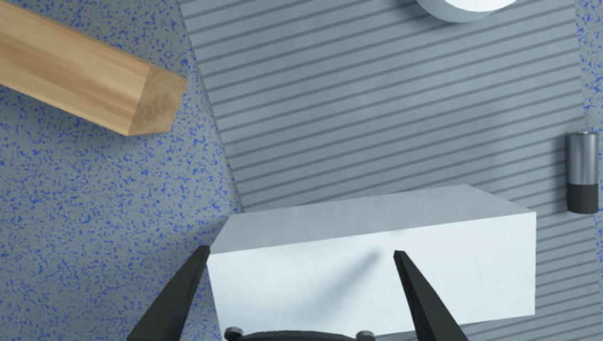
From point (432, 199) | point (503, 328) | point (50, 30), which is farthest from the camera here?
point (503, 328)

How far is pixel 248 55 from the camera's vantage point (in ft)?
0.580

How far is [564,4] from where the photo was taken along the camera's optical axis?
0.577 feet

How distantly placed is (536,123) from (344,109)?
12.2 cm

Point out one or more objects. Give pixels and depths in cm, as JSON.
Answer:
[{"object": "block", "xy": [356, 268], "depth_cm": 14.1}, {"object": "battery", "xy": [583, 172], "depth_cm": 18.1}]

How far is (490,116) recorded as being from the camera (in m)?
0.187

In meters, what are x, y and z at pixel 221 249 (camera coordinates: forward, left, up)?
(0.142, 0.038, -0.037)

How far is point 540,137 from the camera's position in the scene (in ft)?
0.623

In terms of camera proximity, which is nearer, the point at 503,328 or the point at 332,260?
the point at 332,260

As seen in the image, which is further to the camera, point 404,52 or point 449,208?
point 404,52

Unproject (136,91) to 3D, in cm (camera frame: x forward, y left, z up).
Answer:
(13.4, 7.4, 3.5)

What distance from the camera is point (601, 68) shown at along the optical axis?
0.184 m

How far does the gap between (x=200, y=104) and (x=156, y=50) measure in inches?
1.56

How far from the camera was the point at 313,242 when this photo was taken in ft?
0.452

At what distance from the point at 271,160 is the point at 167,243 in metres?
0.090

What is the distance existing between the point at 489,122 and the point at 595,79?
7.0 centimetres

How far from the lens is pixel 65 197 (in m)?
0.191

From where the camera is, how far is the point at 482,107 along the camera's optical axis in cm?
18.5
